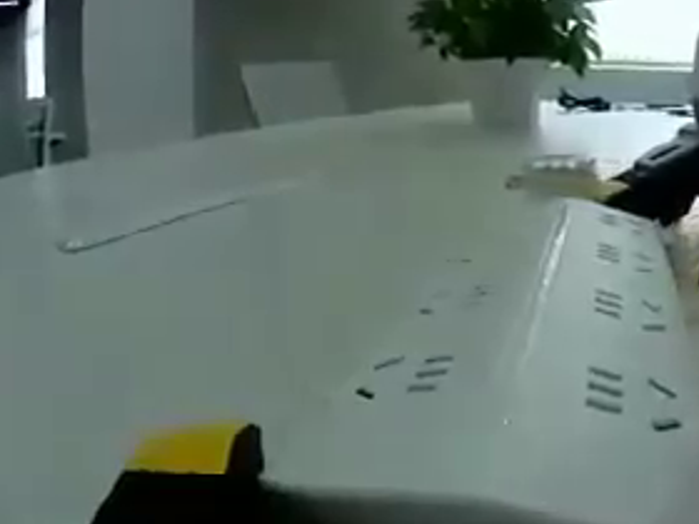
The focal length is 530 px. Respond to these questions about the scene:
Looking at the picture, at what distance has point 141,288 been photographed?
26.1cm

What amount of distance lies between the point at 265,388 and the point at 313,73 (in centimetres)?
158.3

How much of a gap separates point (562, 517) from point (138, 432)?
12.5 centimetres

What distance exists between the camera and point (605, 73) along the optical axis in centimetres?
186.5

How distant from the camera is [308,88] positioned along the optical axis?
5.187 feet

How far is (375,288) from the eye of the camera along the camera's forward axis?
247 mm

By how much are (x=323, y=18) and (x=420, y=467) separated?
2824mm

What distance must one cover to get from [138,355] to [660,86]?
2.143 meters

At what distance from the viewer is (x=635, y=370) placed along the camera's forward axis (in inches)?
4.47

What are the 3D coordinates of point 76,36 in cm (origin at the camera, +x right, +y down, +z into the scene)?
(-143.4, -102.2, 223.3)

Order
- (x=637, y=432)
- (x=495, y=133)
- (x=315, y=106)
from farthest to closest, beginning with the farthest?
(x=315, y=106) > (x=495, y=133) > (x=637, y=432)

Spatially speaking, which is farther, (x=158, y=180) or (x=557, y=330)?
(x=158, y=180)

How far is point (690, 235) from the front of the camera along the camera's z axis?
0.894 ft

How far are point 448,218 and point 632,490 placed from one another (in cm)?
28.4

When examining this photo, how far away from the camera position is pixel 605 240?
0.208 m

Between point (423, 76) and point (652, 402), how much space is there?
2477 mm

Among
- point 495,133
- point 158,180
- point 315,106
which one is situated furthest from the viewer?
point 315,106

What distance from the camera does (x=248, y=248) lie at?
1.043ft

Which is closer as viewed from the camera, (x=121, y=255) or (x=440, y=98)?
(x=121, y=255)

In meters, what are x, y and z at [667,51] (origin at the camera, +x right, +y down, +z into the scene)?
(1.310, -0.868, 1.794)

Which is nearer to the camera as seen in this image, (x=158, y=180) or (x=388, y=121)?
(x=158, y=180)

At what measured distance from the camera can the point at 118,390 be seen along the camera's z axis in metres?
0.171

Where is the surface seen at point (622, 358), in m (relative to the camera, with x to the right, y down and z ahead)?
(0.067, 0.026, 0.119)
